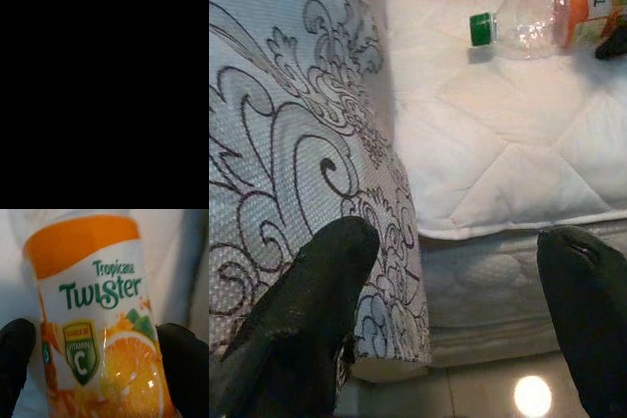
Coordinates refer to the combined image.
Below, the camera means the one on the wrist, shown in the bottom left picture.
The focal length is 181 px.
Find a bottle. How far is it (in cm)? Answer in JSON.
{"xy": [93, 319], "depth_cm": 6.6}
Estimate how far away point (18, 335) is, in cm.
8.1
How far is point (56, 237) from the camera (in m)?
0.070
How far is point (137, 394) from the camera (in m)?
0.064
